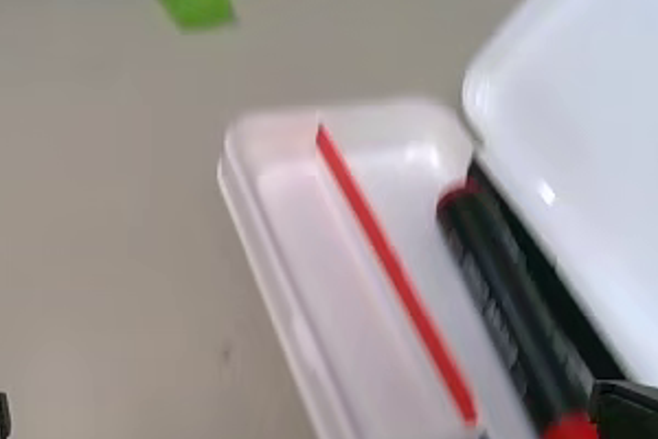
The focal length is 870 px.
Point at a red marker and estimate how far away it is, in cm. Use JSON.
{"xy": [549, 378], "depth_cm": 24.7}
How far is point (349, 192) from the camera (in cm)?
30.1
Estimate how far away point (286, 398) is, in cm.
25.9
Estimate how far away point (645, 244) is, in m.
0.26
